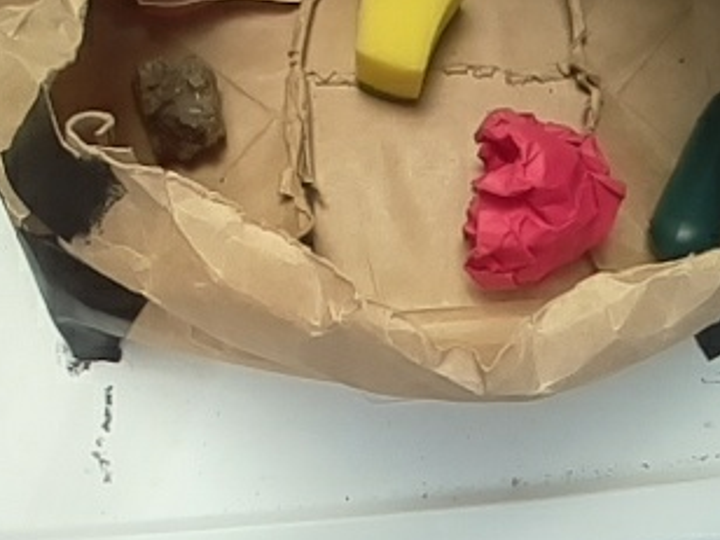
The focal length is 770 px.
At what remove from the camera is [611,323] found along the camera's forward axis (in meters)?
0.164

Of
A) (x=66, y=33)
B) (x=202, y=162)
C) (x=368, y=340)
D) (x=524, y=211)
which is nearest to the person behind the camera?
(x=368, y=340)

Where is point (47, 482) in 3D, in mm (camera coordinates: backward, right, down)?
(-273, -115, 77)

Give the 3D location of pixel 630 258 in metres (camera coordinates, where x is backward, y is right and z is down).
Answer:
(-0.278, 0.096, -0.005)

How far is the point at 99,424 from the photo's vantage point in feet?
0.911

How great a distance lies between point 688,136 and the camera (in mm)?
299

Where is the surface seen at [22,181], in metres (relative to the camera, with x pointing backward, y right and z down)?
(-0.180, -0.079, -0.021)

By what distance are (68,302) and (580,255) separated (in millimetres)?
169

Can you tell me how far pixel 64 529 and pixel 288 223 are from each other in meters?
0.139

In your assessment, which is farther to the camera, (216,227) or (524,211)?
(524,211)

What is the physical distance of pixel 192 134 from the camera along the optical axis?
28.1 centimetres

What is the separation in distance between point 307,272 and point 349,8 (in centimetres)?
17.6

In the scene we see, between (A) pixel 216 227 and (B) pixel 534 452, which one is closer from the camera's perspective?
(A) pixel 216 227

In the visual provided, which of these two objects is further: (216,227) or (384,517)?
(384,517)

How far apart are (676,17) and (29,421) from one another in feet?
0.952

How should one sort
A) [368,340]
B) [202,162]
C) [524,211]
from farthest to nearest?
[202,162], [524,211], [368,340]

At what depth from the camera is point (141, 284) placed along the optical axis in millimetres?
182

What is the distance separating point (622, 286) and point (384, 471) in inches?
5.33

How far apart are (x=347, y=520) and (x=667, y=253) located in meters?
0.147

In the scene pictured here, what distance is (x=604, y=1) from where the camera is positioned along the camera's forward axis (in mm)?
306

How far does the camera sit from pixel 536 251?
10.02 inches

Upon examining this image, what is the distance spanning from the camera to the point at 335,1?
31.1cm

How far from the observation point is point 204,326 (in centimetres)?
18.6
